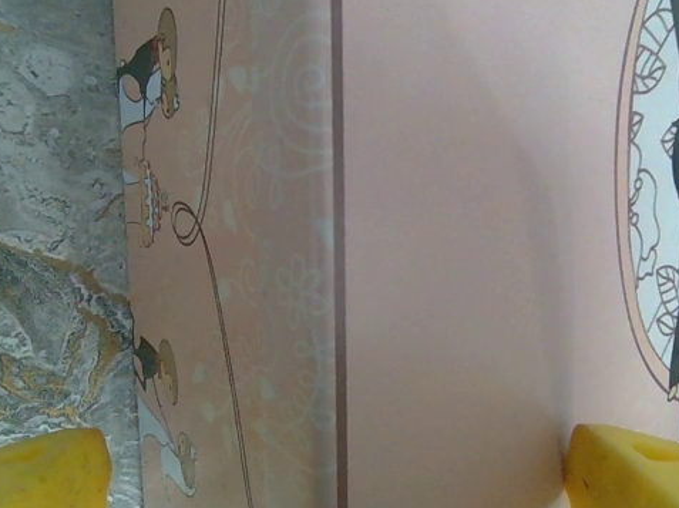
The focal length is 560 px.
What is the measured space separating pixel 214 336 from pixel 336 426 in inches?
1.20

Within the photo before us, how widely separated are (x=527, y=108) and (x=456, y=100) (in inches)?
0.59

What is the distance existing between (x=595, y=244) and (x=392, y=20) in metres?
0.053

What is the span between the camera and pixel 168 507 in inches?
4.77

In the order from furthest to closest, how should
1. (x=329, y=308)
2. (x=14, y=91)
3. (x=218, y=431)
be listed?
(x=14, y=91)
(x=218, y=431)
(x=329, y=308)

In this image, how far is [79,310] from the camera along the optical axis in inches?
4.98

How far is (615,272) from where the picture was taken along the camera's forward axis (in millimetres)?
99

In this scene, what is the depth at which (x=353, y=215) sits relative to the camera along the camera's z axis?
65 mm

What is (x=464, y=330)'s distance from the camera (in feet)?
0.254

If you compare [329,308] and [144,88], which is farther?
[144,88]

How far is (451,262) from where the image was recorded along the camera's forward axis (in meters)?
0.075

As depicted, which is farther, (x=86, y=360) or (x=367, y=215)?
(x=86, y=360)

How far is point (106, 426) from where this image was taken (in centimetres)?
13.2

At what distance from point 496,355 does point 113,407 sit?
0.095 m

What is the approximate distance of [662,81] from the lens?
0.103 m

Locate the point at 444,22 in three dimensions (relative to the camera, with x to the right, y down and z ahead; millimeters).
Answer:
(13, -30, 71)

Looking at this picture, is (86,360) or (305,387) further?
(86,360)

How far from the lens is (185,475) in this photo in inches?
4.30

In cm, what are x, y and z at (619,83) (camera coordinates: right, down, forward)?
(4.8, -2.9, 9.5)

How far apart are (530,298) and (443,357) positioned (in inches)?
0.77

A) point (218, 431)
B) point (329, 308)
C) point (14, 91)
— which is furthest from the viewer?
point (14, 91)

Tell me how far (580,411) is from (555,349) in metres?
0.015

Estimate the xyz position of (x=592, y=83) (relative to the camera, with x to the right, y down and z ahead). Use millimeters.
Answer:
(41, -28, 90)
